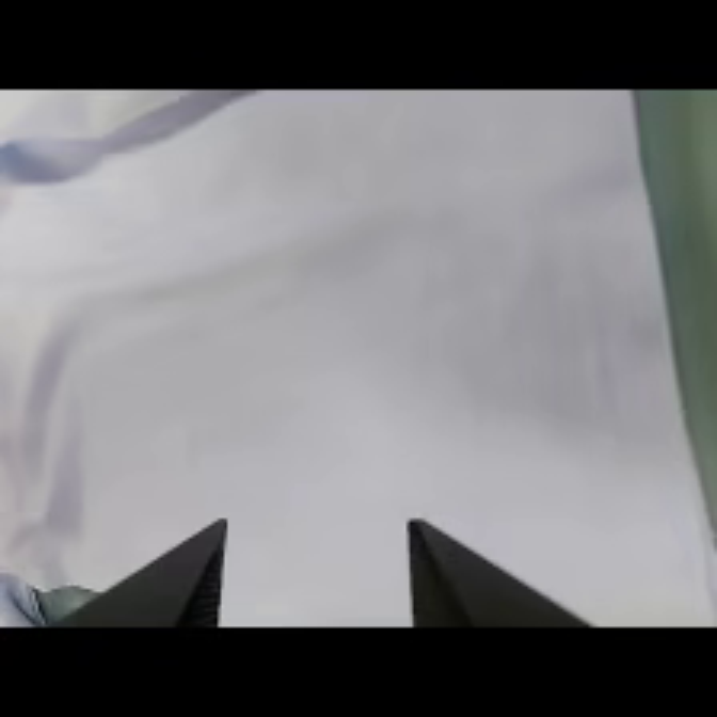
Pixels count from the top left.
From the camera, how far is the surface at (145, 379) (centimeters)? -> approx. 30.9 cm
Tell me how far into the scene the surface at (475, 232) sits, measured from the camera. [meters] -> approx. 0.183 m
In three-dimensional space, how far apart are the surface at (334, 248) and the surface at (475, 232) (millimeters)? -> approx. 47 mm
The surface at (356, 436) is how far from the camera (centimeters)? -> approx. 23.8 cm
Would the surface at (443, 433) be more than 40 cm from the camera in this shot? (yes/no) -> no
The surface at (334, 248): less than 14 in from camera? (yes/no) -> yes
